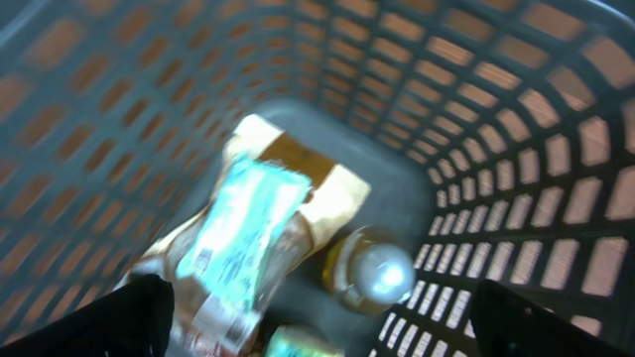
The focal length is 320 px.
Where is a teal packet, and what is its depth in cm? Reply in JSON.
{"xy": [263, 191], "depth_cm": 27.7}
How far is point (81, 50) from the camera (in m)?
0.163
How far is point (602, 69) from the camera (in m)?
0.160
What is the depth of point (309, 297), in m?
0.321
